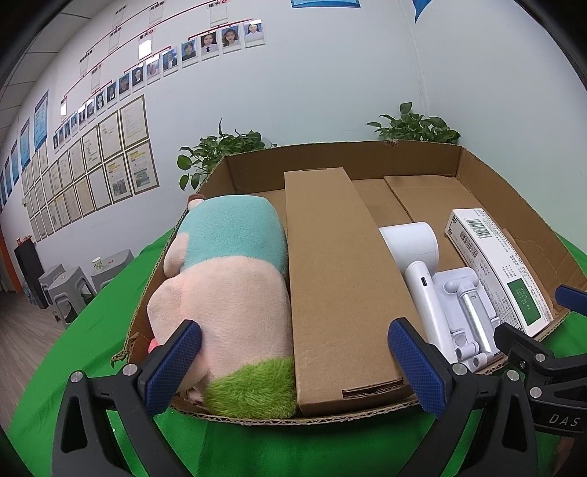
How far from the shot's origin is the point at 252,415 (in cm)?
9.0

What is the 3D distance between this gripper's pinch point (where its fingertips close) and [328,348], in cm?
3.1

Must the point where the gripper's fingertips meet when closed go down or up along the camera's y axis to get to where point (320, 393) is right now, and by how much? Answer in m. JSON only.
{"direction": "down", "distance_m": 0.032}

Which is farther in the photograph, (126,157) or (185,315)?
(126,157)

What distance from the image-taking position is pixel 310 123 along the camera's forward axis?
3.402 feet

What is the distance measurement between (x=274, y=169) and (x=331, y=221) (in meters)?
0.22

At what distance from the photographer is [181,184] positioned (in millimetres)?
908

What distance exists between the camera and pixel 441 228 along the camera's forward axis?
25.8cm

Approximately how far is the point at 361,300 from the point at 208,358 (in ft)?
0.30

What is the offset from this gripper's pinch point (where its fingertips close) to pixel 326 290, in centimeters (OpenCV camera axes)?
(2.1, -1.3, 0.8)

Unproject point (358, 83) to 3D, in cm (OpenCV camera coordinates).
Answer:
(34.5, -90.9, 90.0)

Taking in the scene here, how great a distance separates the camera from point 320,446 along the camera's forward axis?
114 millimetres

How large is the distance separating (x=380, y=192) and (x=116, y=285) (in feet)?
1.80

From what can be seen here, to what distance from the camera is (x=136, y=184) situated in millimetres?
1206

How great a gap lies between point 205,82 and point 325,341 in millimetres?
1400

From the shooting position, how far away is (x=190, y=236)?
152 millimetres

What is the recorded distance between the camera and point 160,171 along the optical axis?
1.17 meters

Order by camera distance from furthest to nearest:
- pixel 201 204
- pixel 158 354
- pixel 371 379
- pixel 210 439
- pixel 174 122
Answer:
pixel 174 122 → pixel 201 204 → pixel 210 439 → pixel 371 379 → pixel 158 354

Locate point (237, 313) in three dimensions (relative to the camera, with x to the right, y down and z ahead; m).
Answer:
(-0.029, 0.031, 0.114)

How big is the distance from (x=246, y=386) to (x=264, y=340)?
27mm

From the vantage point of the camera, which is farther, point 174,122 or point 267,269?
point 174,122

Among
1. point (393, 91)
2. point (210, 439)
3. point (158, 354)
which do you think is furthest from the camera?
point (393, 91)

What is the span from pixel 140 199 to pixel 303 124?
3.811ft

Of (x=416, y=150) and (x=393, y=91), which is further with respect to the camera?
(x=393, y=91)

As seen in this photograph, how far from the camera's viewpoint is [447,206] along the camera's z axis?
0.949 feet

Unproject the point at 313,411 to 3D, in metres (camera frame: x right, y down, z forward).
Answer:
(0.010, 0.081, 0.097)

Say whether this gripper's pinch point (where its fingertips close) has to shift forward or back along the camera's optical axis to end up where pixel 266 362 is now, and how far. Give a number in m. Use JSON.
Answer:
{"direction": "back", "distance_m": 0.026}
